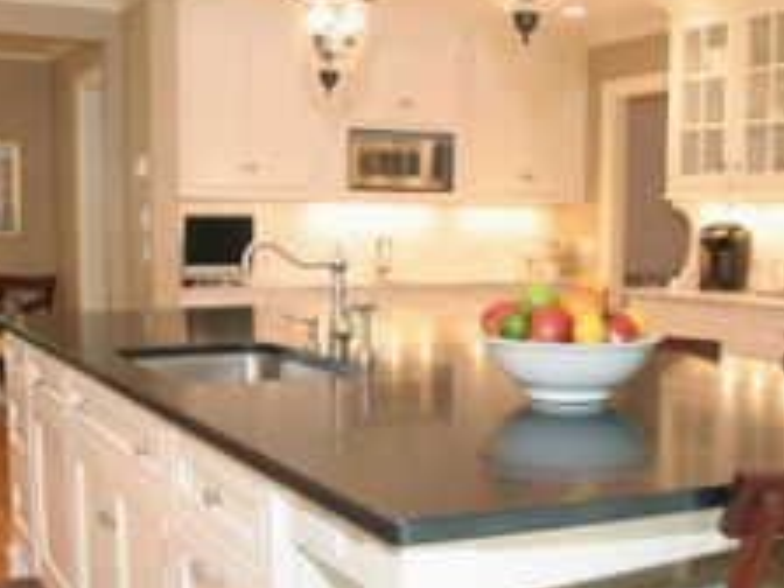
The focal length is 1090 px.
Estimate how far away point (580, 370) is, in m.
2.025
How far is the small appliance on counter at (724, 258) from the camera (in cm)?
562.1
